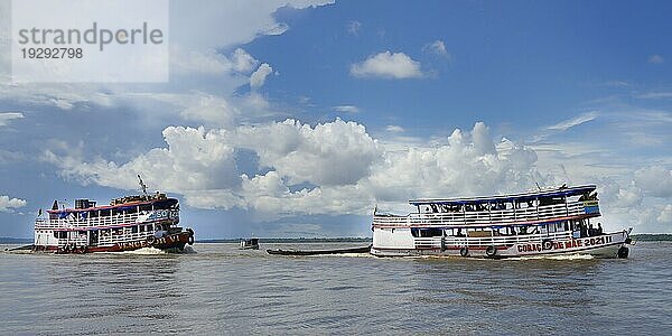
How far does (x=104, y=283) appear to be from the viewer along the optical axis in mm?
28422

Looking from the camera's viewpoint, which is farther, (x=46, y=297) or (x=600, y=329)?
(x=46, y=297)

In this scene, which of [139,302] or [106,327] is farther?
[139,302]

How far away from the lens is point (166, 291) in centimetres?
2447

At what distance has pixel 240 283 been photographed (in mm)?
27516

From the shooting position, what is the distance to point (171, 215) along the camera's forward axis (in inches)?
2290

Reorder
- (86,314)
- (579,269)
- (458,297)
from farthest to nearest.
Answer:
1. (579,269)
2. (458,297)
3. (86,314)

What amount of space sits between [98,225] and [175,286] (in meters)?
37.6

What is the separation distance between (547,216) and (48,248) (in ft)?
169

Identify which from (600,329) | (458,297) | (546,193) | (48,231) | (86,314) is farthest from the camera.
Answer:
(48,231)

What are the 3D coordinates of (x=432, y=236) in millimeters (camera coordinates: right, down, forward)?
(7098, 5046, 45188)

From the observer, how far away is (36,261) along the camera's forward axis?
167 feet

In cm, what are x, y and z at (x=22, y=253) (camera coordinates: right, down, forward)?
(-3575, 979, 7044)

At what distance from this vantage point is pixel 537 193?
40344mm

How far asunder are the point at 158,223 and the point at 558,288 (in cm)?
4169

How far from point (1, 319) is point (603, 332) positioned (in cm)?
1620

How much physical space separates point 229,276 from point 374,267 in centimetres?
1012

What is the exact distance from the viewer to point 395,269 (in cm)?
3594

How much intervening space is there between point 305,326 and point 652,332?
8.52m

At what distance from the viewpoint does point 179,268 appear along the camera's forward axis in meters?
39.1

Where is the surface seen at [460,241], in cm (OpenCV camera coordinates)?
(883, 519, 4362)

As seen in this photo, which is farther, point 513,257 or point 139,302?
point 513,257

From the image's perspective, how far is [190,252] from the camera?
60.9 m
